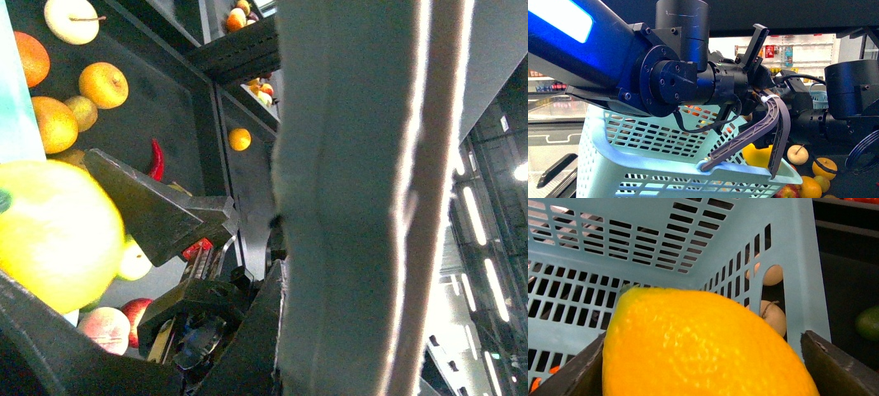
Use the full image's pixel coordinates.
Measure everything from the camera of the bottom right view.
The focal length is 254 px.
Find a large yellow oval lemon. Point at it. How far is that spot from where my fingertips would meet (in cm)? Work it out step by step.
Where the fingertips would meet: pixel (705, 339), depth ≈ 10.0 cm
Large yellow oval lemon: pixel (704, 355), depth ≈ 6.8 cm
Forward = object depth - fingertip depth = 6.8 - 10.0 = -3.2 cm
Right of the fingertips ≈ -0.3 cm
Down from the fingertips ≈ -0.3 cm
Total distance = √(forward² + right² + down²) = √((-3.2)² + (-0.3)² + (-0.3)²) = 3.2 cm
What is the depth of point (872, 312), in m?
0.431
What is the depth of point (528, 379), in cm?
26.0
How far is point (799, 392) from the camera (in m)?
0.069
